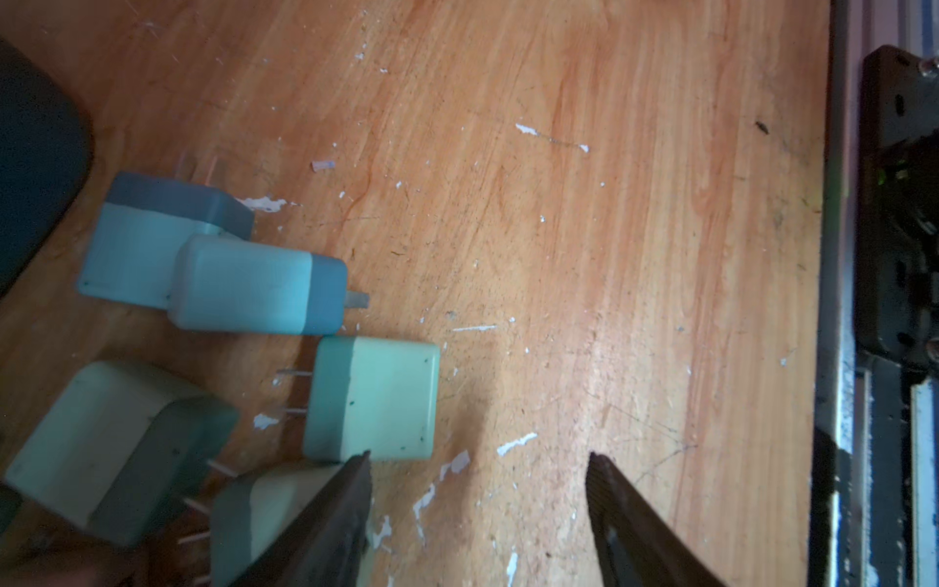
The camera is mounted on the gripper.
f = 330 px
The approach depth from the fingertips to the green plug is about one inch.
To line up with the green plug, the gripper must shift left.
